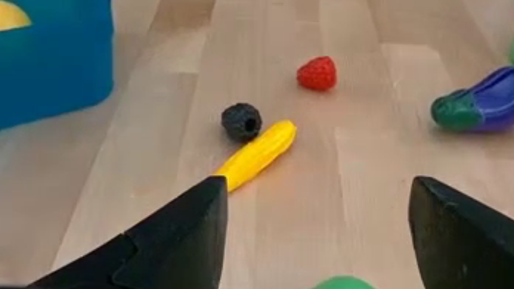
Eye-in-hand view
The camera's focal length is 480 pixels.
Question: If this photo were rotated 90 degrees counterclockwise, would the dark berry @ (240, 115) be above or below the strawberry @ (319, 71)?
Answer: below

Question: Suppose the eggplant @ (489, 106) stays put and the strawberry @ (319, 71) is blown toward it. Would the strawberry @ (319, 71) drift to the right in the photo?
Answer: yes

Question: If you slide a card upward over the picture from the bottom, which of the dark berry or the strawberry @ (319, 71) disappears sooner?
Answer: the dark berry

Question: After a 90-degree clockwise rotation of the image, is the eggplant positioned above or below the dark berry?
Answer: below

